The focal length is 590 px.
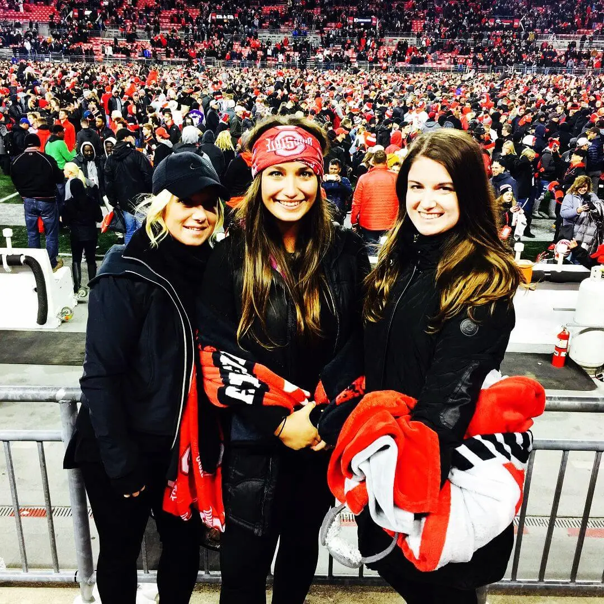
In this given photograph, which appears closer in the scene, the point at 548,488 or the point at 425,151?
the point at 425,151

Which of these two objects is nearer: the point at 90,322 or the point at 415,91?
the point at 90,322

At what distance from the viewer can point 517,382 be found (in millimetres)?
1595

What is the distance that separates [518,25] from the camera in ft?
166

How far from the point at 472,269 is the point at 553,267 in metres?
5.29

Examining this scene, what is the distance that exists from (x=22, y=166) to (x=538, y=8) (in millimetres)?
58223

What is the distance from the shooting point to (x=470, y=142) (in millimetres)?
1672

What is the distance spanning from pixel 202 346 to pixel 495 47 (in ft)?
165

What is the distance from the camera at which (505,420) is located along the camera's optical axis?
5.16 ft

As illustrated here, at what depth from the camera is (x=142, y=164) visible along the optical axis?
773 cm

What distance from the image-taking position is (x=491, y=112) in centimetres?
1691

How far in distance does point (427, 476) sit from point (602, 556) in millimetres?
2277

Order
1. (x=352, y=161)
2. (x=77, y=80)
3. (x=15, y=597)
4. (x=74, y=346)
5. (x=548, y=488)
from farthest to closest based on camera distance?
(x=77, y=80)
(x=352, y=161)
(x=74, y=346)
(x=548, y=488)
(x=15, y=597)

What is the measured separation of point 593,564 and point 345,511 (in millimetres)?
1837

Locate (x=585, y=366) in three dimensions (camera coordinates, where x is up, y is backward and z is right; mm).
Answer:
(-593, -5402, 2599)

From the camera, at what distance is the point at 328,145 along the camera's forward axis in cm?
210

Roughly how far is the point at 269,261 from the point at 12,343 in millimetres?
4741

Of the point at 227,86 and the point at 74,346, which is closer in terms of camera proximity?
the point at 74,346

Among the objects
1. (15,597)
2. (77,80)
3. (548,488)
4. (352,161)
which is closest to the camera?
(15,597)

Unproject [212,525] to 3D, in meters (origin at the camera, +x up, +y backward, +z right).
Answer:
(-0.79, -2.09, -0.32)

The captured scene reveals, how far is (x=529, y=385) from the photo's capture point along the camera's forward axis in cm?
161

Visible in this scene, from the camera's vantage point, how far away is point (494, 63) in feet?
136

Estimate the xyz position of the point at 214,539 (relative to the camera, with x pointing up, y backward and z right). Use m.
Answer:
(-0.89, -2.21, -0.33)
